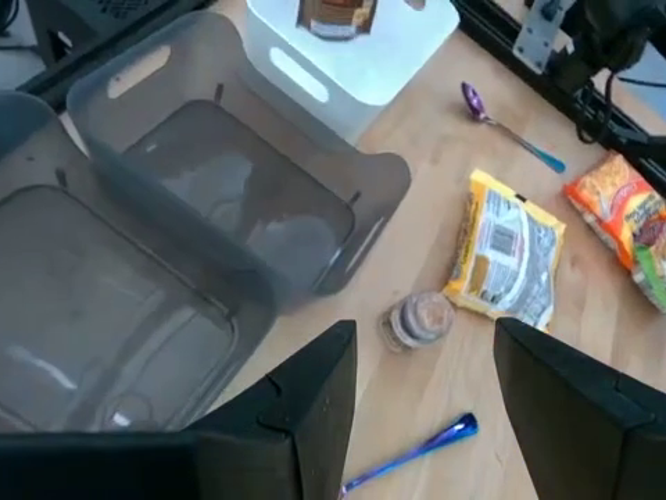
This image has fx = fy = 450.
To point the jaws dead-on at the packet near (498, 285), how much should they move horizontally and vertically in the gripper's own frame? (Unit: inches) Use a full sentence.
The gripper should go 3.7 inches to the right and 4.2 inches down.

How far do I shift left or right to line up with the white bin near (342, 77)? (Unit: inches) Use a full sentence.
The side-to-side move that centers the gripper on the white bin near (342, 77) is 1.7 inches to the left.

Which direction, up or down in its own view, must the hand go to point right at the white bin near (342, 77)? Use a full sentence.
To aim directly at the white bin near (342, 77), the end effector must shift, in its own camera frame, up.

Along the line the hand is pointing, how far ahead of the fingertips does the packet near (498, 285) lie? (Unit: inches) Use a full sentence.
The packet near (498, 285) lies ahead of the gripper tips, along the gripper axis, by 10.7 inches.

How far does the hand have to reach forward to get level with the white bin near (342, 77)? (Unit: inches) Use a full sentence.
Along the tool axis, the white bin near (342, 77) sits beyond the tool tip by 12.2 inches.

